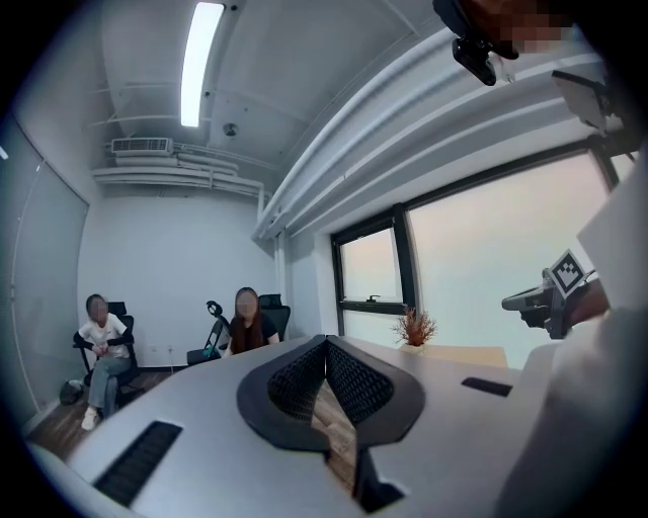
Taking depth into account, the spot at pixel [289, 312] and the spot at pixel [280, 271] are 0.66 metres apart.
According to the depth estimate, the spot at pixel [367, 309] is 1.52 metres from the camera.
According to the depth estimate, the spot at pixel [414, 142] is 0.79 metres from the camera.
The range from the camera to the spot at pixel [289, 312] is 1.67 metres.
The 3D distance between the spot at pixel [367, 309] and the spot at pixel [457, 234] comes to 1.07 metres.
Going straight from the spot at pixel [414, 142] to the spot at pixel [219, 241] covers 2.63 metres.
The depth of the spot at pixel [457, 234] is 0.91 metres.
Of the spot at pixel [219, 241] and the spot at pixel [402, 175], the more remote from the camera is the spot at pixel [219, 241].
